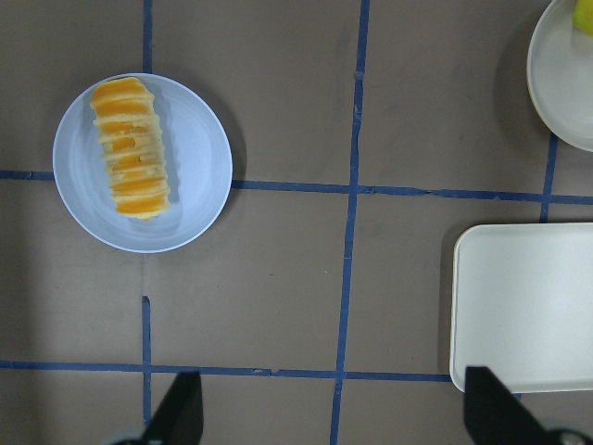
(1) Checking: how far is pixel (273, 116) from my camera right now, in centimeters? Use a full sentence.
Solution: Pixel (273, 116) is at a depth of 50.1 cm.
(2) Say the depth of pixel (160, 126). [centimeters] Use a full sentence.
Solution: In camera coordinates, pixel (160, 126) has a depth of 49.7 cm.
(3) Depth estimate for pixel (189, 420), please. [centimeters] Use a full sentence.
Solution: The camera is separated from pixel (189, 420) by 13.0 cm.
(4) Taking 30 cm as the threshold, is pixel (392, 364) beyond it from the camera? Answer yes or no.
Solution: yes
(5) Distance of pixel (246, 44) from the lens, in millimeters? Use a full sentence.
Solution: From the viewpoint of this photo, pixel (246, 44) is 488 mm away.
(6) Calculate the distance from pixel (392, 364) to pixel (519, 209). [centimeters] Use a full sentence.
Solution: In the real scene, pixel (392, 364) and pixel (519, 209) are separated by 25.0 cm, point to point.
